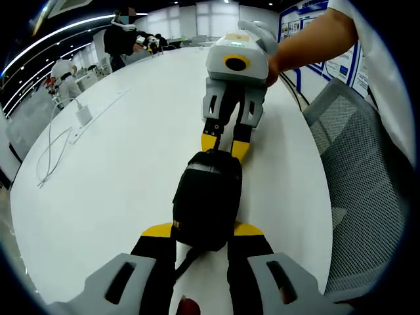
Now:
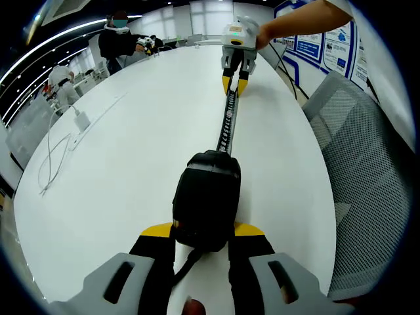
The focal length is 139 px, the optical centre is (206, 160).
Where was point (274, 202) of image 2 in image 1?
[273, 203]
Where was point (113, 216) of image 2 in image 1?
[112, 211]
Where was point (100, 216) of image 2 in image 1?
[98, 211]
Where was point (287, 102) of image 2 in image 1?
[288, 107]
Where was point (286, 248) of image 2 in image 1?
[283, 249]
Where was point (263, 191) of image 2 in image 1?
[262, 192]
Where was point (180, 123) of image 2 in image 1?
[182, 122]
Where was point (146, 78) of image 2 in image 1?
[149, 76]
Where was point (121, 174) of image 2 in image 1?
[121, 169]
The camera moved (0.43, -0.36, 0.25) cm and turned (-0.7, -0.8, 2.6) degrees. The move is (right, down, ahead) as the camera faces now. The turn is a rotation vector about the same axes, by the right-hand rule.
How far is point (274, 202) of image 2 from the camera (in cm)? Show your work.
Same point in image 1: (273, 203)
Lens distortion: too large to triangulate
Depth by eye ≈ 15.6 cm
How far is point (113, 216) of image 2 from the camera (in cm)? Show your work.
Same point in image 1: (112, 211)
Lens distortion: too large to triangulate
Depth by eye ≈ 15.0 cm
